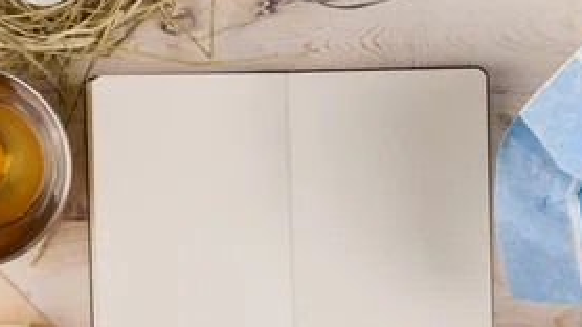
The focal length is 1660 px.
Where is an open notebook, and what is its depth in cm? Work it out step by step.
Location: (289, 233)
Edges: (93, 242), (486, 221)
Apparent size = √((486 - 93)² + (242 - 221)²) = 394 px
True size ≈ 26.1 cm
Distance from the camera = focal length · true size / apparent size = 1660 · 26.1 / 394 = 110.0 cm
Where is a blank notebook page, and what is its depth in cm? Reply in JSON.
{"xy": [189, 235], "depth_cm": 109.5}
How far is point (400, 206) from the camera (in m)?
1.10
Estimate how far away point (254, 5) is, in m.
1.10
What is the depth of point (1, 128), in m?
1.07
